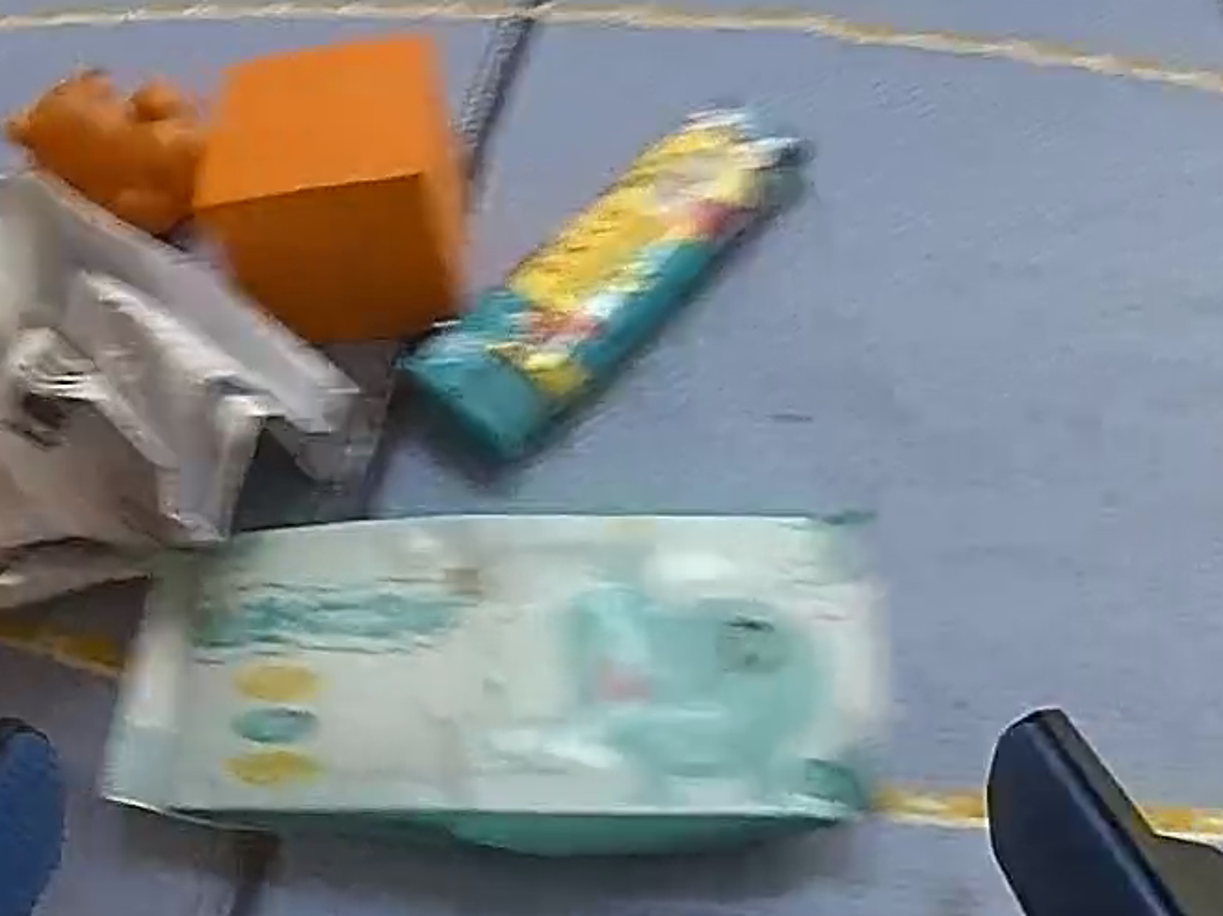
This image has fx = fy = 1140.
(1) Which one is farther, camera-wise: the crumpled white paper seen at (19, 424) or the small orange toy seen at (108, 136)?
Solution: small orange toy
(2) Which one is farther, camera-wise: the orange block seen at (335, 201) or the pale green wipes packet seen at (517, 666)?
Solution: orange block
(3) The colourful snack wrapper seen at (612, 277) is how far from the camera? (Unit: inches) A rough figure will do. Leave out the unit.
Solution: 7
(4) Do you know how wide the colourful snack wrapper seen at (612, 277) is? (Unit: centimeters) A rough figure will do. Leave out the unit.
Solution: 2
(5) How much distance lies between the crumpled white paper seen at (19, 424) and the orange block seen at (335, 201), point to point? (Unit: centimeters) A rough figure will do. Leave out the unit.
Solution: 6
